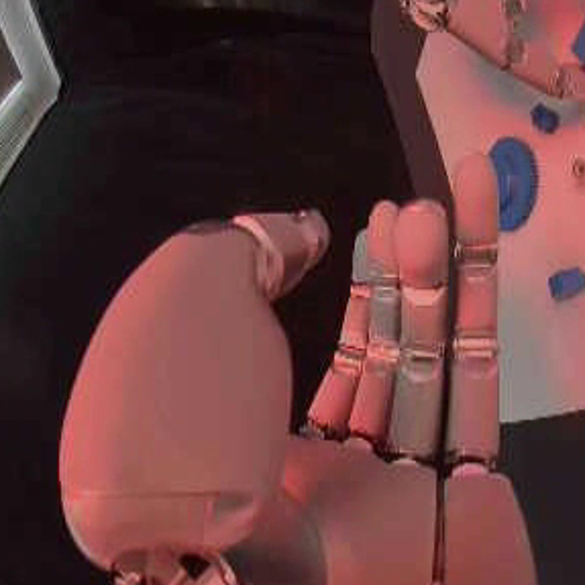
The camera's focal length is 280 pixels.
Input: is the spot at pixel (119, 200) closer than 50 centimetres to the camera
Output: No
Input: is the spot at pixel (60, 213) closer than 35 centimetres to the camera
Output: No
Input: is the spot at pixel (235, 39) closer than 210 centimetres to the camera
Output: Yes
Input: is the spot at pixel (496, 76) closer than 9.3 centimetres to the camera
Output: No
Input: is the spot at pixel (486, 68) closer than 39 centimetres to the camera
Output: Yes
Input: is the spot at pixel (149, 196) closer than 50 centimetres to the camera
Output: No
